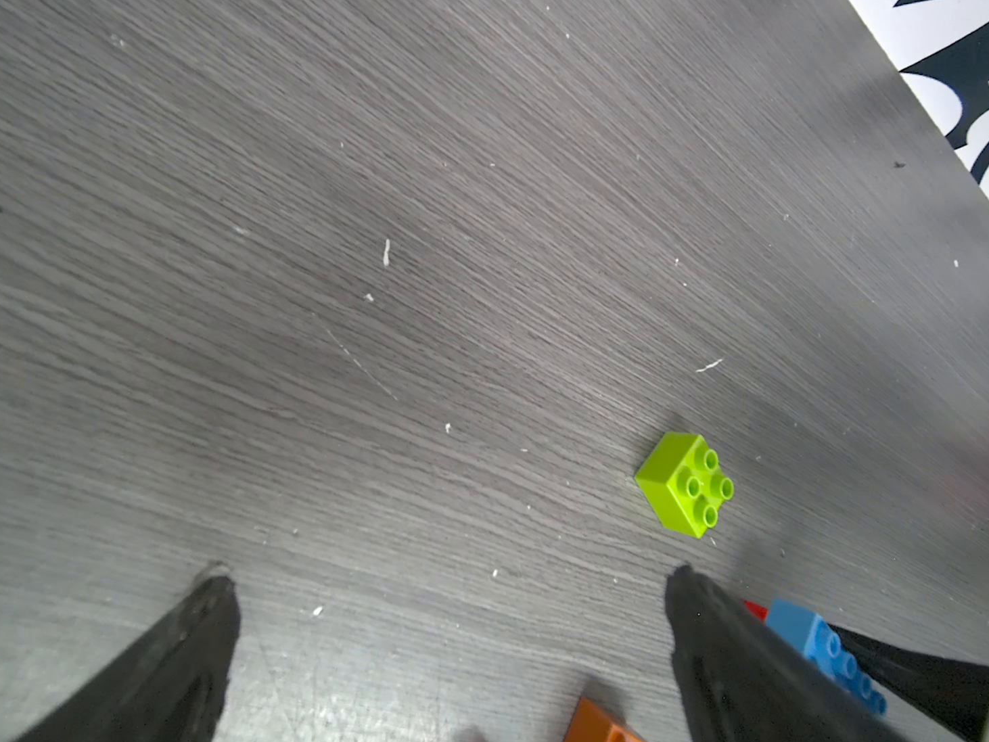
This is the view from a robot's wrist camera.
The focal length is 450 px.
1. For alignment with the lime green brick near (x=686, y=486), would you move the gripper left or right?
I'm going with right.
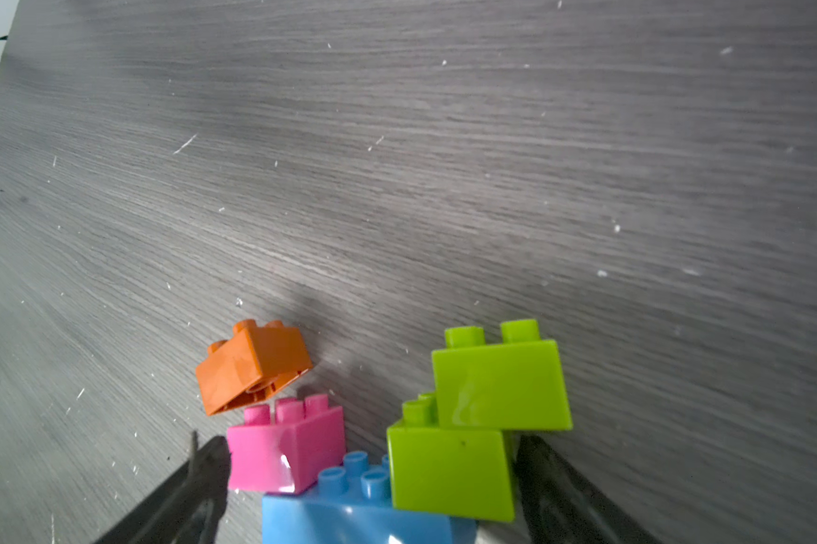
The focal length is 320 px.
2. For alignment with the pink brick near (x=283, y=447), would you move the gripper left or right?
I'm going with left.
